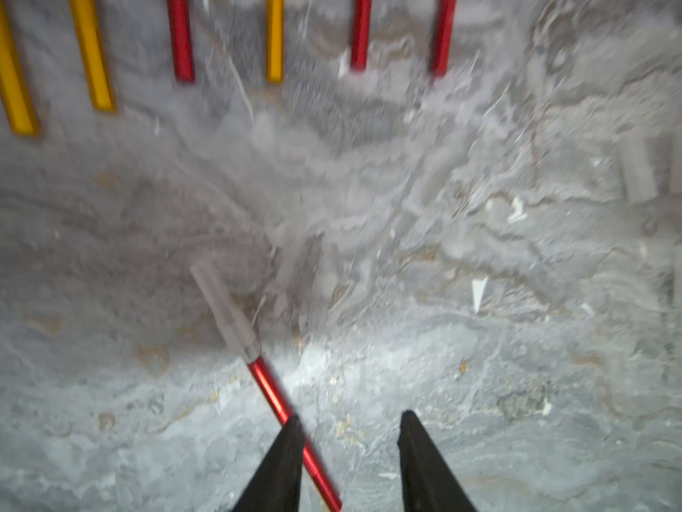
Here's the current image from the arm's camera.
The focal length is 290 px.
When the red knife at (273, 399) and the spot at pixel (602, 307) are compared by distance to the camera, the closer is the red knife at (273, 399).
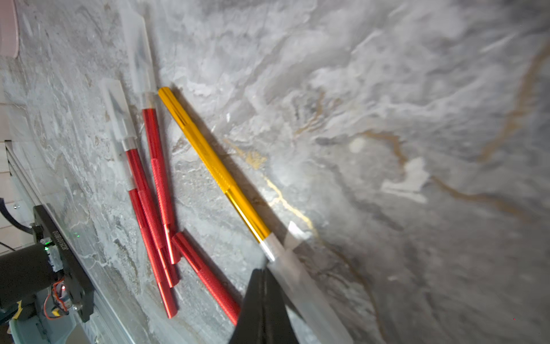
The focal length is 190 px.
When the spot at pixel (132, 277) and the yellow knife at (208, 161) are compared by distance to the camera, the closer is the yellow knife at (208, 161).
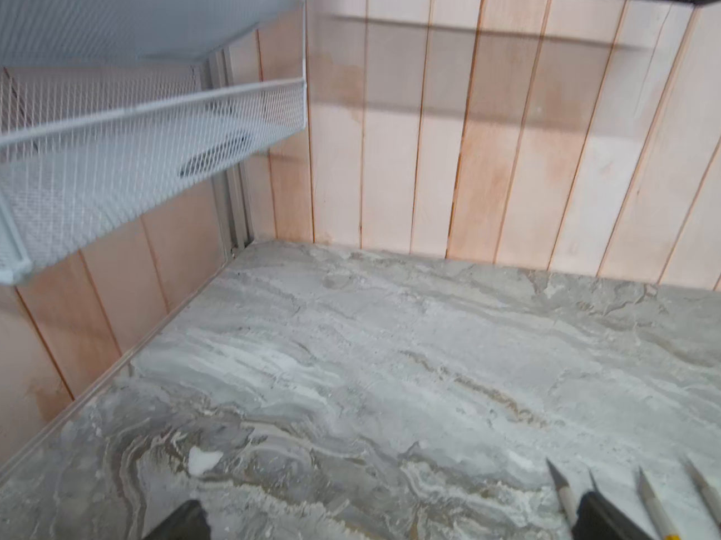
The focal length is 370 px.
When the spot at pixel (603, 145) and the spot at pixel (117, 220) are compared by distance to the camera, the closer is the spot at pixel (117, 220).
